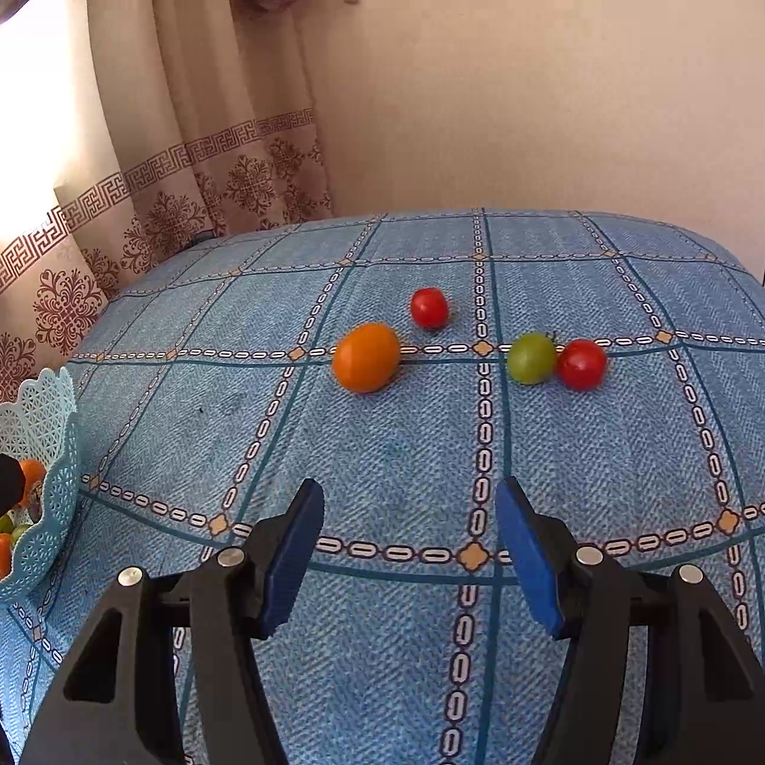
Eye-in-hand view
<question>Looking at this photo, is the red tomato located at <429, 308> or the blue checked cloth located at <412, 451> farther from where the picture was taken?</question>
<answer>the red tomato</answer>
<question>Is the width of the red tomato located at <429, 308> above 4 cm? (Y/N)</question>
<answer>N</answer>
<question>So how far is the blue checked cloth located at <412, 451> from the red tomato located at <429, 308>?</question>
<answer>about 9.4 cm</answer>
